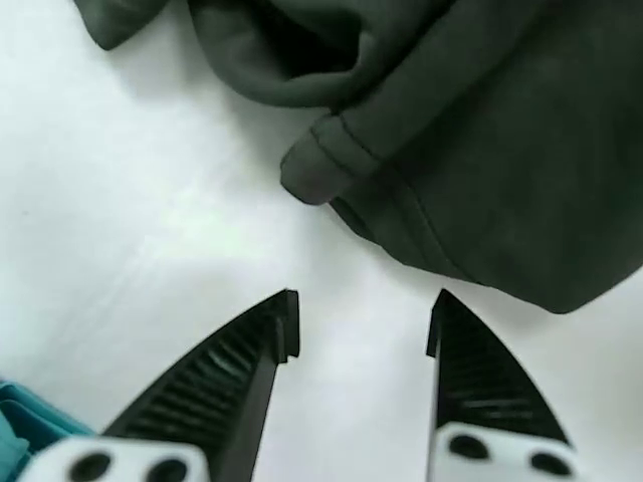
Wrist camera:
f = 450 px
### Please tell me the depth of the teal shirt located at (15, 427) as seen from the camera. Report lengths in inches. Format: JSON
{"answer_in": 6.8}

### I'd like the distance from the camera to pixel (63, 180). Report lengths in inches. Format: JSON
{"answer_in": 6.2}

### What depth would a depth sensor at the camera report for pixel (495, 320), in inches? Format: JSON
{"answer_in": 6.7}

